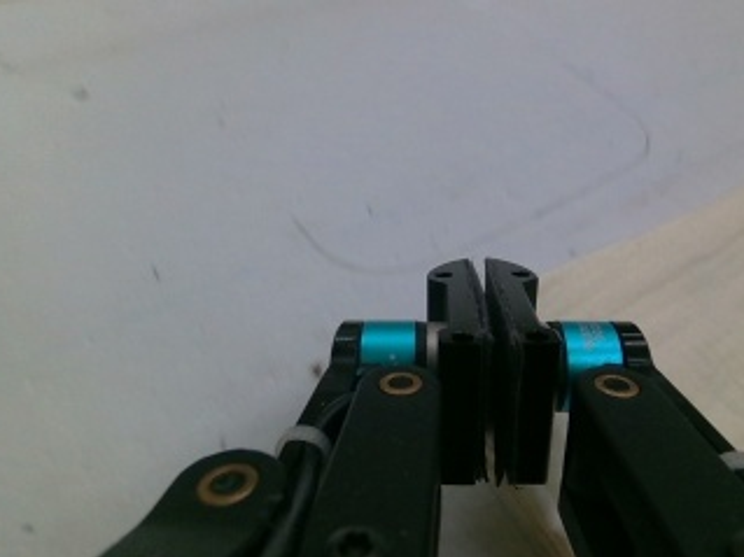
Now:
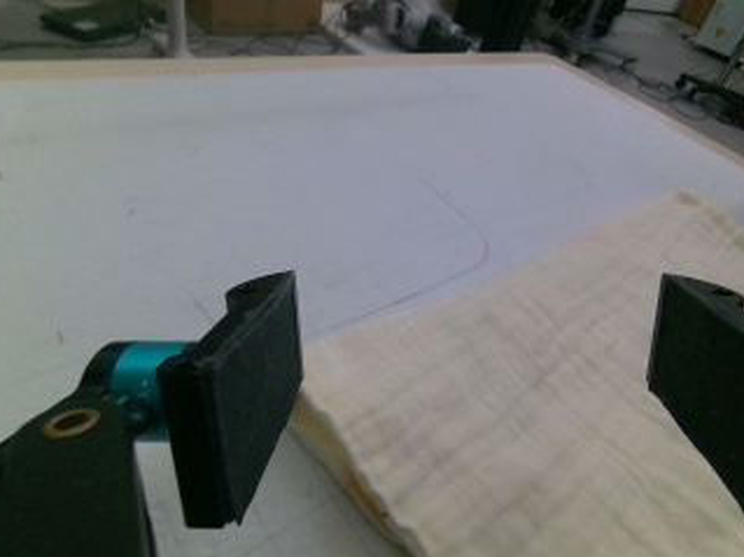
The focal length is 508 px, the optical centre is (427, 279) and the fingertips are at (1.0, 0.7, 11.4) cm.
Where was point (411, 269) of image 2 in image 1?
[553, 171]
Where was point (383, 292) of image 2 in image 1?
[521, 202]
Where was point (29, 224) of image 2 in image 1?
[116, 147]
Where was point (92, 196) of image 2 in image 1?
[178, 110]
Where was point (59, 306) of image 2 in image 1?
[153, 239]
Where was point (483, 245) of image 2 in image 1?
[643, 135]
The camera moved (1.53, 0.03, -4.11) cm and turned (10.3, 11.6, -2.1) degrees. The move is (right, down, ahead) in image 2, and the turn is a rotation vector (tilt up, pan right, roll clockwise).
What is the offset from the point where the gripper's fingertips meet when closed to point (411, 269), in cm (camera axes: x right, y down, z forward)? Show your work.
In image 1: (553, 171)
Lens distortion: small
With the camera's turn undone = (553, 171) rotated by (-10.3, -11.6, 2.1) degrees = (448, 268)
Shift in x = 448 - 411 = 37 px
Pixels from centre = 448 - 427 = 21 px
Depth = (focal length * move right - pixels from centre * move ahead) / shift = (508 * 1.53 - 21 * (-4.11)) / 37 = (777.24 - (-86.31)) / 37 = 863.55 / 37 = 23.3 cm
Right of the camera = (x - centre x) * depth / focal length = (411 - 427) * 23.3 / 508 = -0.7 cm
Down from the camera = (y - centre y) * depth / focal length = (269 - 279) * 23.3 / 508 = -0.5 cm
From the fingertips = (right, down, depth) - fingertips = (-0.7, -0.5, 23.3) - (1.0, 0.7, 11.4) = (-1.7, -1.2, 11.9) cm
Between the fingers? no
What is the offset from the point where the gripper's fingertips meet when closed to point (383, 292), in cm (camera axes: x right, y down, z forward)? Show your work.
In image 1: (521, 202)
Lens distortion: small
With the camera's turn undone = (521, 202) rotated by (-10.3, -11.6, 2.1) degrees = (417, 296)
Shift in x = 417 - 383 = 34 px
Pixels from centre = 417 - 427 = -10 px
Depth = (focal length * move right - pixels from centre * move ahead) / shift = (508 * 1.53 - (-10) * (-4.11)) / 34 = (777.24 - 41.1) / 34 = 736.14 / 34 = 21.7 cm
Right of the camera = (x - centre x) * depth / focal length = (383 - 427) * 21.7 / 508 = -1.9 cm
Down from the camera = (y - centre y) * depth / focal length = (292 - 279) * 21.7 / 508 = 0.6 cm
From the fingertips = (right, down, depth) - fingertips = (-1.9, 0.6, 21.7) - (1.0, 0.7, 11.4) = (-2.9, -0.1, 10.3) cm
Between the fingers? no
